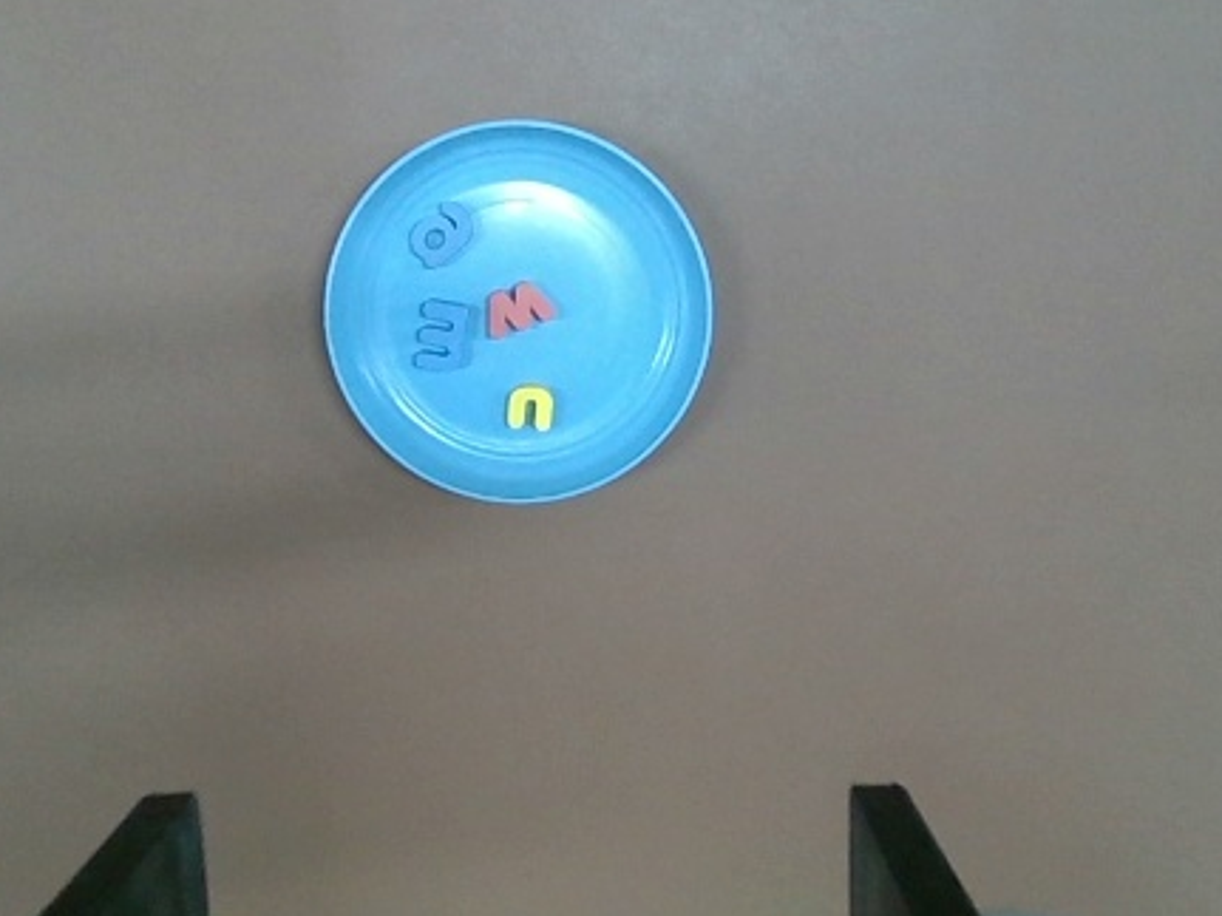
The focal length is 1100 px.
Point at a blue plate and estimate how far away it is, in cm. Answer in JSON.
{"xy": [517, 287], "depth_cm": 57.3}
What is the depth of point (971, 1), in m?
0.562
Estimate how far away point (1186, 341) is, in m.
0.613
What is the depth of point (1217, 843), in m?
0.691
